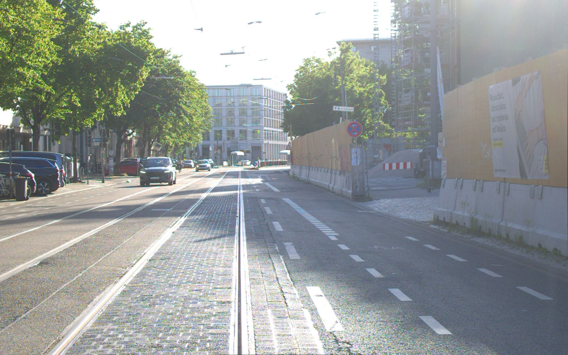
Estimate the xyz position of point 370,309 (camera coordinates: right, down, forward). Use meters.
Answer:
(0.86, 1.30, 9.82)

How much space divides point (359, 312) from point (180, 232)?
11.4 m

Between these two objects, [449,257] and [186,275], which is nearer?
[186,275]

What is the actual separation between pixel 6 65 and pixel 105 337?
1223 inches

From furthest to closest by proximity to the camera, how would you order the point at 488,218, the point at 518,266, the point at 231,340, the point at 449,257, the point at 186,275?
the point at 488,218, the point at 449,257, the point at 518,266, the point at 186,275, the point at 231,340

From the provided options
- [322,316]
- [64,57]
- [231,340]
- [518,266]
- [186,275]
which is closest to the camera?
[231,340]

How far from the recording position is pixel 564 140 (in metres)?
15.3

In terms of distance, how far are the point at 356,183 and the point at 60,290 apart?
2930 centimetres

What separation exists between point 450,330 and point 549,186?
820 centimetres

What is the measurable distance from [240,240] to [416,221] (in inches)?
294

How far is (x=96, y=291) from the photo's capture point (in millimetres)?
11372

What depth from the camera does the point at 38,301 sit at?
1068 cm

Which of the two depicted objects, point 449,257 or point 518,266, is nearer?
point 518,266

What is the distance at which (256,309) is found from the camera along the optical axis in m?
9.89

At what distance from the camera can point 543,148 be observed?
54.0 feet

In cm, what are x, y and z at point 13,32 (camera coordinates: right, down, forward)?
(-1044, -545, 3945)

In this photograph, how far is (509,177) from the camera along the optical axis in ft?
61.6

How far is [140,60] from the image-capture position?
5147 cm

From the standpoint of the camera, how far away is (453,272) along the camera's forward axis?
505 inches

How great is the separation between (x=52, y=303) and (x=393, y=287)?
376cm

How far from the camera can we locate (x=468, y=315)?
375 inches

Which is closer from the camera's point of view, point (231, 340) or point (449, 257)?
point (231, 340)

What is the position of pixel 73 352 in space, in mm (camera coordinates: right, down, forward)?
(-1637, 1396, 7967)
